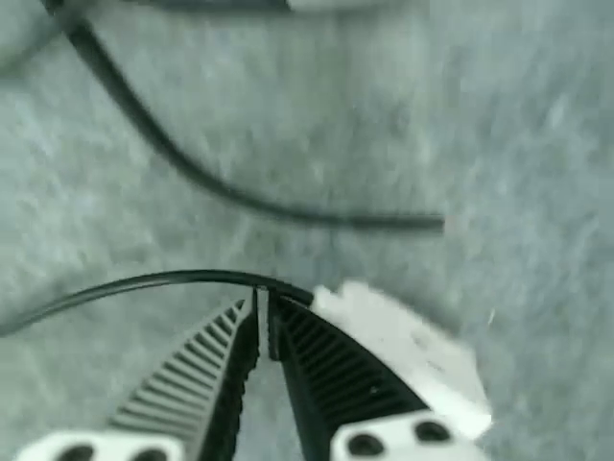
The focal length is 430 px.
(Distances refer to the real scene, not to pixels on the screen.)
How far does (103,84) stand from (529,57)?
131 mm

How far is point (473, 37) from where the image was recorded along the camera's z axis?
137 mm

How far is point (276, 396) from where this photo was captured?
14.0cm

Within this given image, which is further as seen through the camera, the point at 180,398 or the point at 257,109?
the point at 257,109

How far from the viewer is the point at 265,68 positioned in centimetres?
12.6

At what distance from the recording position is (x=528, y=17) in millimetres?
140

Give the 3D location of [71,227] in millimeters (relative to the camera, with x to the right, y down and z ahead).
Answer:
(-66, -1, 122)

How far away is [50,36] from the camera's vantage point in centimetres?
11.4

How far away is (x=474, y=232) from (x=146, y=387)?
0.112m

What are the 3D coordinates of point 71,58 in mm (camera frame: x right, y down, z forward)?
(-63, -46, 116)

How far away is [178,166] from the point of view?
125 millimetres

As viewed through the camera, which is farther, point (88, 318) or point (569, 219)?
point (569, 219)

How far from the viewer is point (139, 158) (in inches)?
4.85

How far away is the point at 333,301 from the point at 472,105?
0.256 ft

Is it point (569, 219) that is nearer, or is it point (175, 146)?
point (175, 146)

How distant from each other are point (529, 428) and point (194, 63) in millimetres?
171

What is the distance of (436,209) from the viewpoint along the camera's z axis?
143 mm
